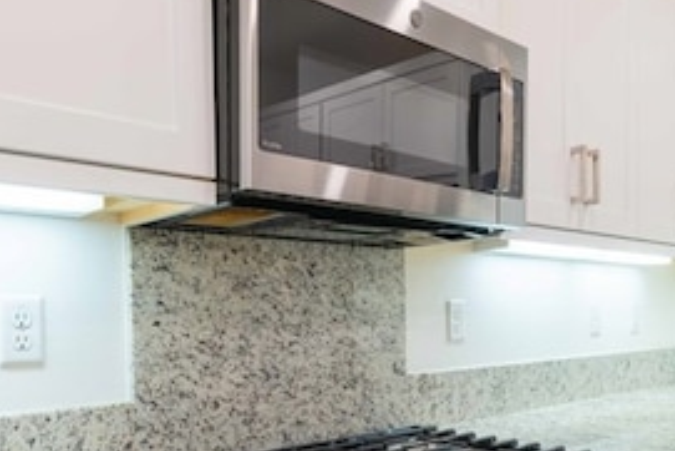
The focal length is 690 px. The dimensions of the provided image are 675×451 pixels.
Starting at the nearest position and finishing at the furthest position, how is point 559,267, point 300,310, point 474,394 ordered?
point 300,310 → point 474,394 → point 559,267

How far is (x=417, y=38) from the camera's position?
4.06ft

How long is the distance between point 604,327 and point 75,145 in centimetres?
198

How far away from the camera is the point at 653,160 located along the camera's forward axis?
2.03 metres

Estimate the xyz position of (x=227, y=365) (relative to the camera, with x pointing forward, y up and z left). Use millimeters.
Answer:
(1288, -272, 209)

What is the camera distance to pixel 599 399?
7.27 ft

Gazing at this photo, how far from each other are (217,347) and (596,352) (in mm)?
1529

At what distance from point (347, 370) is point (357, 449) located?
0.21 meters

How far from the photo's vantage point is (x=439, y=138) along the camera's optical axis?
127 cm

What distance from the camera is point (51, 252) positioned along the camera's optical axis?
113 cm

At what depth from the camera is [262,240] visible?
4.54 ft

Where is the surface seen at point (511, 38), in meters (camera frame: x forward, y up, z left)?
(1.56, 0.38, -0.37)

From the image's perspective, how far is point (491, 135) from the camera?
1362 mm

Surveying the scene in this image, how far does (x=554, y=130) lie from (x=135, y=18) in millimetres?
1036

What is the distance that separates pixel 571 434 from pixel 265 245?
87cm

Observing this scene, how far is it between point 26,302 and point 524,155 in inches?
39.8

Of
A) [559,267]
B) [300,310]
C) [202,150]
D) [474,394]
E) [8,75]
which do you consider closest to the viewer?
[8,75]

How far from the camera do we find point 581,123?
1.75 m

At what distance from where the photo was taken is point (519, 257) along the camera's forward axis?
203 cm

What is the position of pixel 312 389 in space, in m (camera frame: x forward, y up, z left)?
(1.42, -0.35, 0.05)

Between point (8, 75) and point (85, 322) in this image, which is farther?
point (85, 322)

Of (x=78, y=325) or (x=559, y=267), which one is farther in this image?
(x=559, y=267)

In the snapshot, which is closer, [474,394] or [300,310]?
[300,310]
